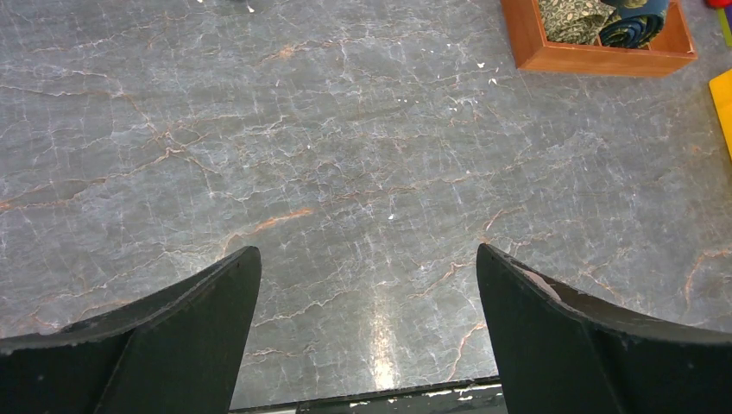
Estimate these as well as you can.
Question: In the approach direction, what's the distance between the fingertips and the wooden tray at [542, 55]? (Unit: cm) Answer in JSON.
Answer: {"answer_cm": 33.7}

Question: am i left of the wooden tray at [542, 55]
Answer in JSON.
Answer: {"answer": true}

